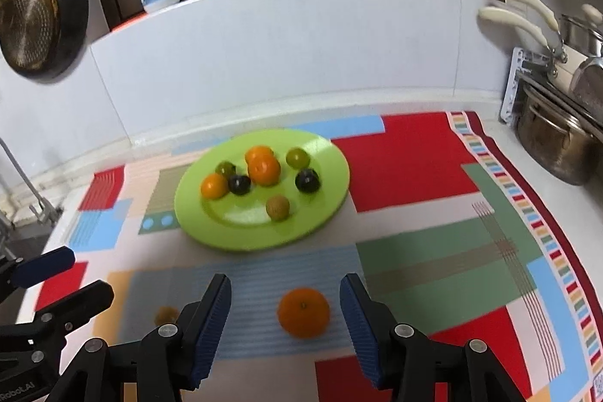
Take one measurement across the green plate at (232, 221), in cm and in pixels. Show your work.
Physical span ≈ 21.4 cm
Opposite edges: (175, 211), (348, 168)
Span in the image = √((348 - 175)² + (211 - 168)²) = 178 px
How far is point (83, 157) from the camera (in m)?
0.41
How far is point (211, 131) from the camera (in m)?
0.40
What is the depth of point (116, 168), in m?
0.41
